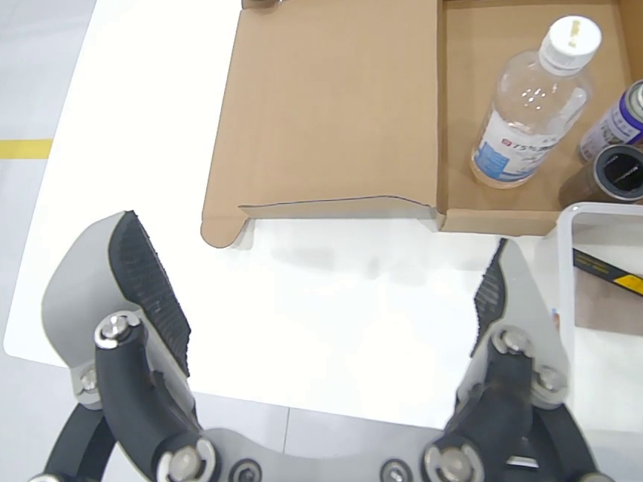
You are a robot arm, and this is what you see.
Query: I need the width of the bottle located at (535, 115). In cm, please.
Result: 6.3cm
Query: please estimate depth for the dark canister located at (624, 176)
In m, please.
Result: 0.295m
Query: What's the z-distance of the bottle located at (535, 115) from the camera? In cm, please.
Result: 24.6cm
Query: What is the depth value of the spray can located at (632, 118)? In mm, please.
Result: 277mm
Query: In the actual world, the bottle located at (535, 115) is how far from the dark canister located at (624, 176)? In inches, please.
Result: 4.9in
